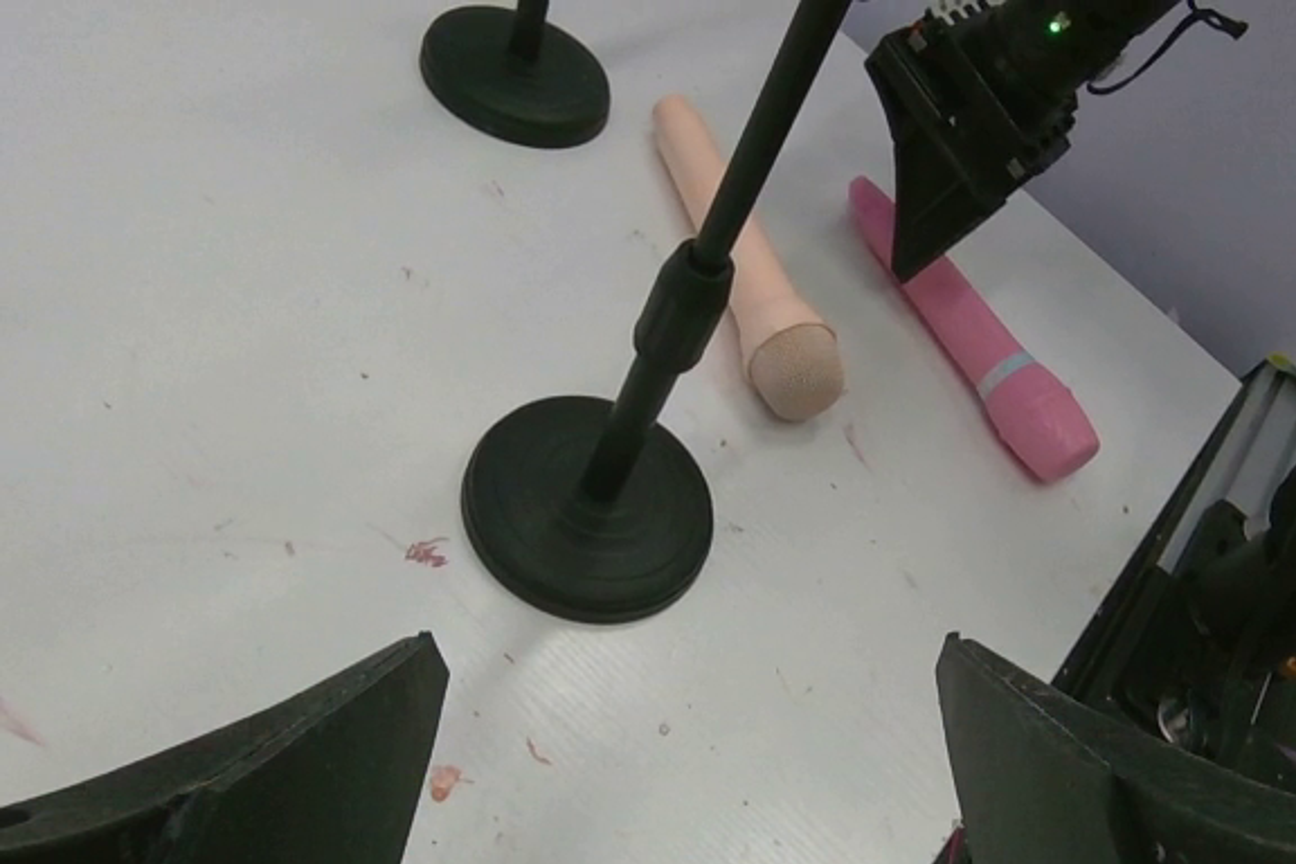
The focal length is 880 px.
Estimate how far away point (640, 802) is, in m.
0.33
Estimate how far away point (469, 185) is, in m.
0.47
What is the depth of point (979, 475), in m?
0.50
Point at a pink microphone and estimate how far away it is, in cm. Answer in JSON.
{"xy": [1038, 417], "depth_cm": 48.8}
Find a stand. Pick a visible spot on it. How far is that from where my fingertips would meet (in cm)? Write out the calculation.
Where the fingertips would meet: pixel (688, 662), depth ≈ 14.9 cm
Stand: pixel (498, 66), depth ≈ 49.9 cm
Forward = object depth − fingertip depth = 49.9 − 14.9 = 35.0 cm
Right of the fingertips ≈ -12.4 cm
Down from the fingertips ≈ -29.6 cm
Straight-line distance = √(forward² + right² + down²) = √(35.0² + (-12.4)² + (-29.6)²) = 47.5 cm
